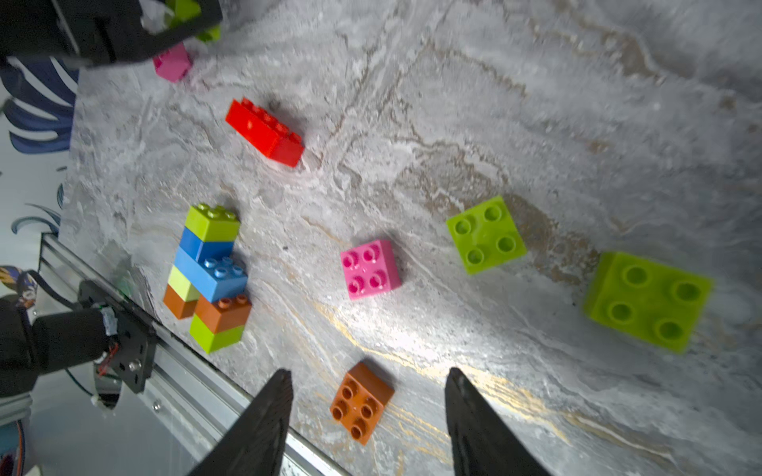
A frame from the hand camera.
Measured from the fingertips, the magenta brick seen at 369,265 is 3.3 inches away.
In the end effector's own frame, reaching the green brick seen at 647,298 takes a move of 4.7 inches to the right, 0.5 inches up and 1.2 inches forward.
The left-right offset of the lime brick seen at 212,341 with respect to the end effector is 5.3 inches to the left.
